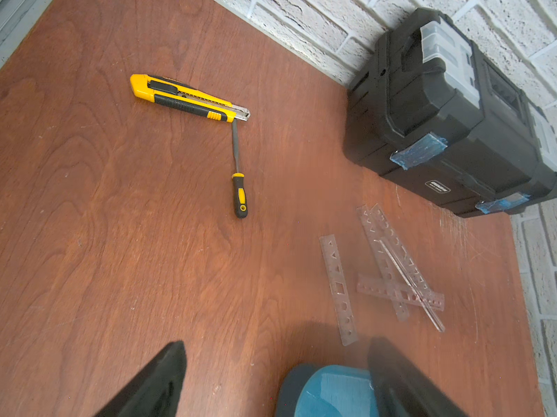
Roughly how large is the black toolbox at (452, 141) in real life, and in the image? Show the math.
Real size ≈ 43.5 cm
Edges: (370, 59), (522, 211)
Size in the image = √((522 - 370)² + (211 - 59)²) = 215 px
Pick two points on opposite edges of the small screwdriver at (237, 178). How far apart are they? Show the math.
Real size ≈ 14.7 cm
Edges: (232, 122), (241, 218)
Size in the image = √((241 - 232)² + (218 - 122)²) = 96 px
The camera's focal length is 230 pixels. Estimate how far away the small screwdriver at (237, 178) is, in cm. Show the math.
Distance from the camera = focal length × real size / size in the image = 230 × 14.7 / 96 = 35.2 cm
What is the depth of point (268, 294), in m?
0.326
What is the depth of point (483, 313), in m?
0.536
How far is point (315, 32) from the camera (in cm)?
47.0
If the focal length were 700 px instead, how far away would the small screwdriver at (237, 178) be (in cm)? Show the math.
Distance from the camera = focal length × real size / size in the image = 700 × 14.7 / 96 = 107.2 cm
